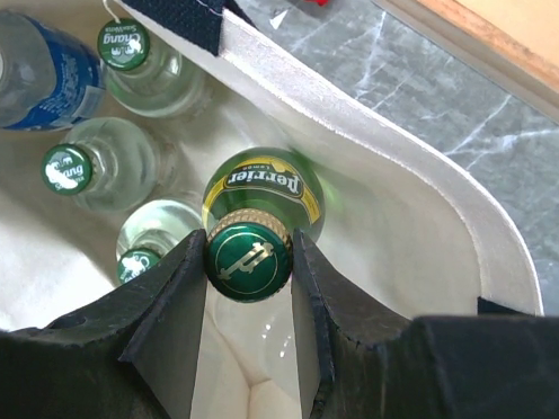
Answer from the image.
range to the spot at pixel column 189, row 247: 12.6 cm
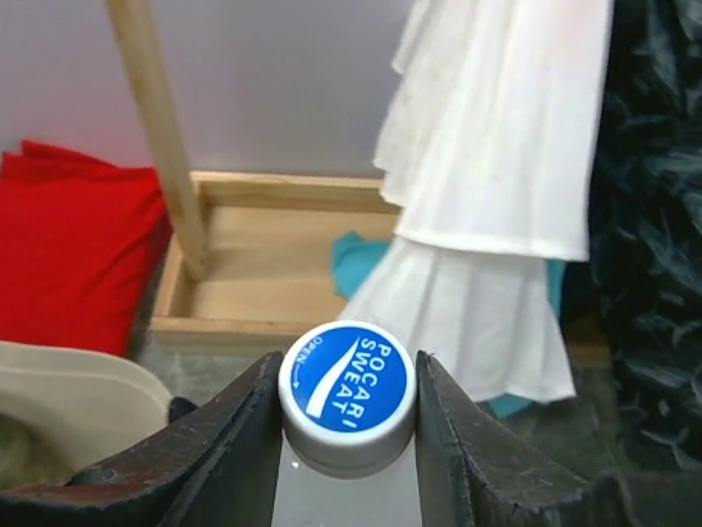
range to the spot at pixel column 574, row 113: 25.3 cm
